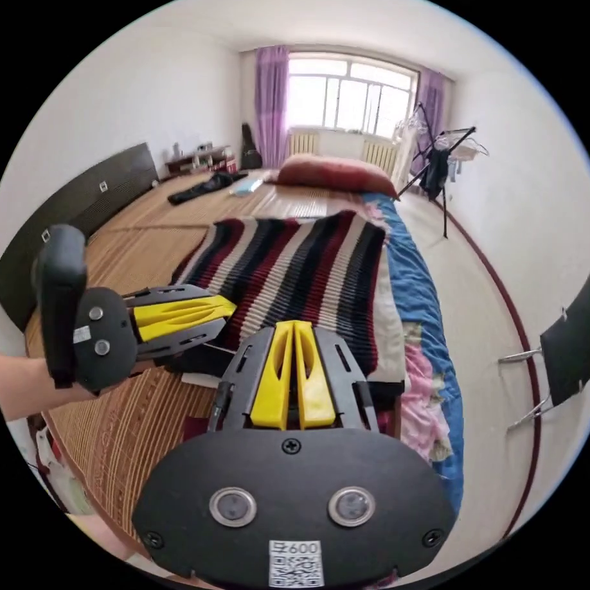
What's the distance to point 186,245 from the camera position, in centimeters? 75.4cm, roughly.
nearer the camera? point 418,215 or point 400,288 Going with point 400,288.
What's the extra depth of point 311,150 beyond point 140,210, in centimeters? Roughly 245.2cm.
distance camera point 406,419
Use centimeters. Maybe 27.3cm.
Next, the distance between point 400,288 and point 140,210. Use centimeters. ~197.0cm
